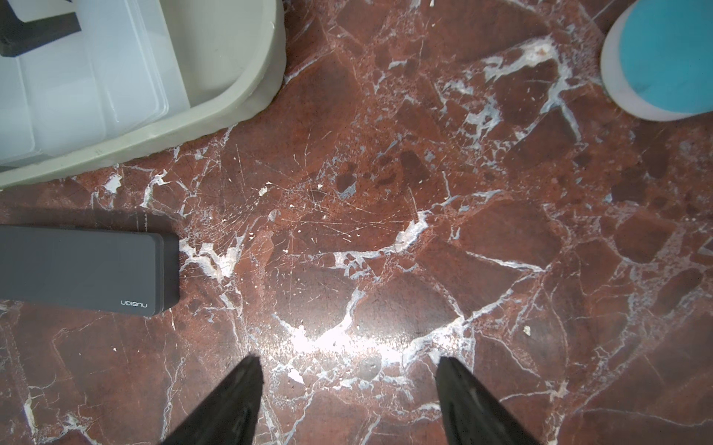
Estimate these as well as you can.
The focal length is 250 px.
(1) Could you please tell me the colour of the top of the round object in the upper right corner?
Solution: The top of the round object is teal blue.
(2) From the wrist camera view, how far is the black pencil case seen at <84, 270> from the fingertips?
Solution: It's 0.274 metres.
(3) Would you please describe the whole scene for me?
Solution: A glossy reddish-brown surface with pale veins fills most of the view, with a bright reflection near the lower middle. A cream tray holding a translucent plastic item is at the upper left, a dark grey box with small lettering is on the left, and a round white item with a blue top is at the upper right. Two dark gripper fingers show at the bottom edge.
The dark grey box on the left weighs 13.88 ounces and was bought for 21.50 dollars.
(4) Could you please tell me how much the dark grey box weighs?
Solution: The dark grey box weighs 13.88 ounces.
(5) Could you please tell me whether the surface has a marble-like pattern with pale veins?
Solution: Yes, the surface has a marble-like pattern with pale veins.
